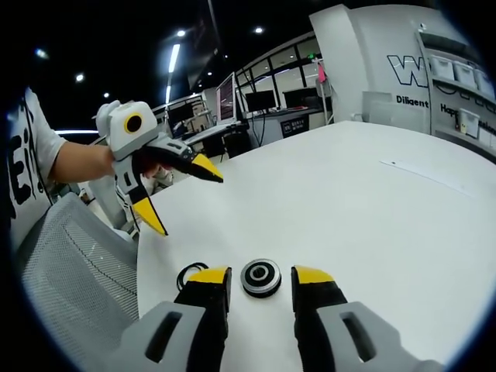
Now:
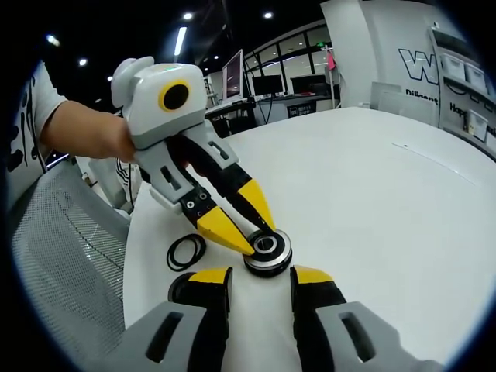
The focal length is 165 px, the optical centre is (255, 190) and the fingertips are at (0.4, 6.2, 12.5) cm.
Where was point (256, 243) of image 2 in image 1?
[251, 272]
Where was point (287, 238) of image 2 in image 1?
[276, 267]
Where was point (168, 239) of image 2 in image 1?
[176, 264]
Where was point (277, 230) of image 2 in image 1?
[269, 260]
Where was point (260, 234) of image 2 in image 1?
[254, 264]
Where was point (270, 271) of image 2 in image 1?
[264, 293]
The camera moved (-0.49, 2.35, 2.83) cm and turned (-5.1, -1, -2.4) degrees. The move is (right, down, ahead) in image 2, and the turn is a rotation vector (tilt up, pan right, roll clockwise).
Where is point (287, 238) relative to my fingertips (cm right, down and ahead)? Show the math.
Same point in image 1: (276, 267)
Lens distortion: too large to triangulate
Depth ≈ 13.1 cm
Right of the camera ≈ 2.6 cm
Down from the camera ≈ 4.0 cm
From the fingertips = (right, down, depth) - fingertips = (2.6, 4.0, 13.1) - (0.4, 6.2, 12.5) = (2.2, -2.2, 0.6) cm
Between the fingers? no
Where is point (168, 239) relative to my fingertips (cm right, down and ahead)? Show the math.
Same point in image 1: (176, 264)
Lens distortion: too large to triangulate
Depth ≈ 18.2 cm
Right of the camera ≈ -11.0 cm
Down from the camera ≈ 6.2 cm
From the fingertips = (right, down, depth) - fingertips = (-11.0, 6.2, 18.2) - (0.4, 6.2, 12.5) = (-11.4, 0.0, 5.7) cm
Between the fingers? no
